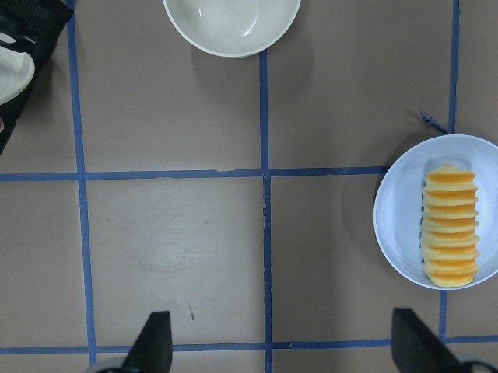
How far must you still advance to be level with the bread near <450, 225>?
27.7 cm
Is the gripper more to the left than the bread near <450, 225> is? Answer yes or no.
yes
